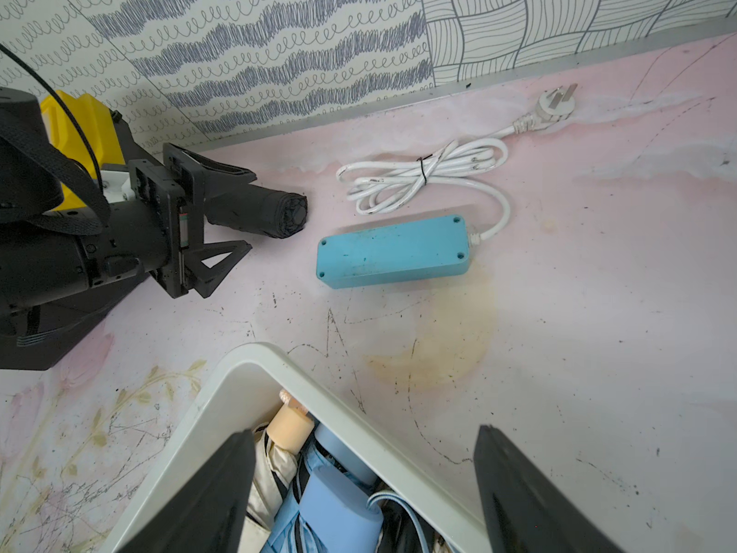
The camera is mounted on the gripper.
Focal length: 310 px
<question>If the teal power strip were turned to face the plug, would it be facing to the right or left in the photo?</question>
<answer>right</answer>
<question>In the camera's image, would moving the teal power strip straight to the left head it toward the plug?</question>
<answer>no</answer>
